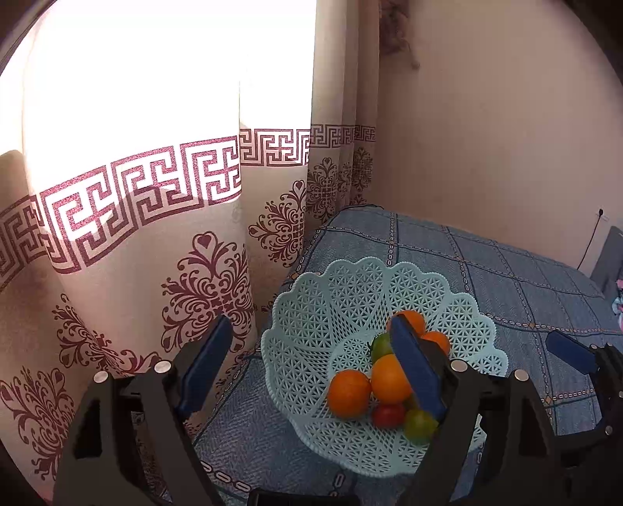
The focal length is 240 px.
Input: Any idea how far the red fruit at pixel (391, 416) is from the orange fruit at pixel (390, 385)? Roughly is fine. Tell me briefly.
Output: Straight line: 0.03 meters.
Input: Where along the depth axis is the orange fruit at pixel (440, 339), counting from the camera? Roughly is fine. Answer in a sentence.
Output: I'd estimate 0.19 meters.
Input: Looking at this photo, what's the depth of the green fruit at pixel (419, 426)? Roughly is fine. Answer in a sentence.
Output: It's about 0.12 meters away.
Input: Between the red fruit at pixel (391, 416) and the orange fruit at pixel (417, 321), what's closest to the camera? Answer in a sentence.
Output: The red fruit is closer.
